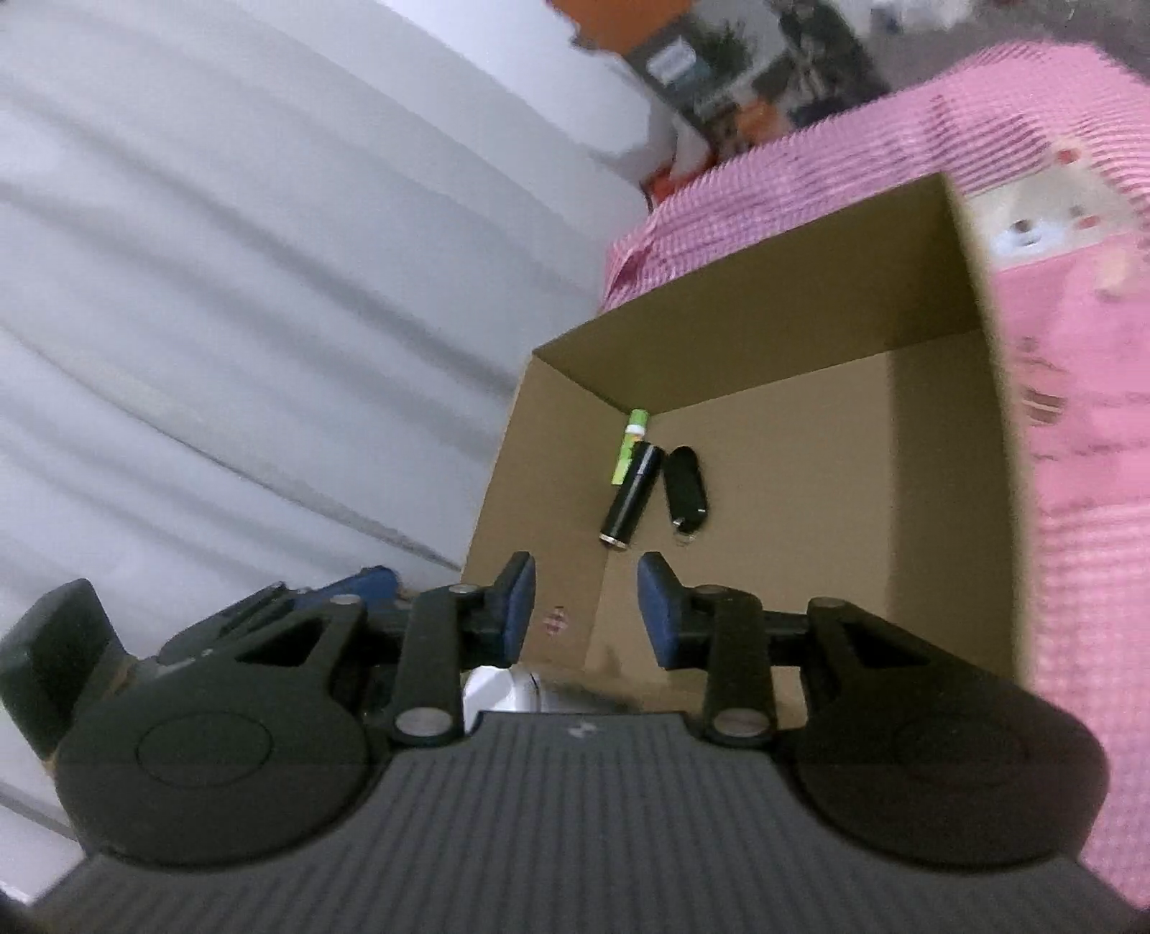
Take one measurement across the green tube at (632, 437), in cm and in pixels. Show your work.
True size ≈ 6.8 cm
Edges: (619, 484), (641, 409)
Size in the image = √((641 − 619)² + (484 − 409)²) = 78 px
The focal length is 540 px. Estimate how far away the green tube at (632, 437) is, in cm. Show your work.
Depth = focal length × true size / size in the image = 540 × 6.8 / 78 = 47.1 cm
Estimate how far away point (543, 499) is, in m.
0.401
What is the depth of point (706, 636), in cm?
9.2
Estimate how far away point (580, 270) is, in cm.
158.9
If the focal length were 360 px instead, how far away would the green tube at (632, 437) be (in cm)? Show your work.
Depth = focal length × true size / size in the image = 360 × 6.8 / 78 = 31.4 cm
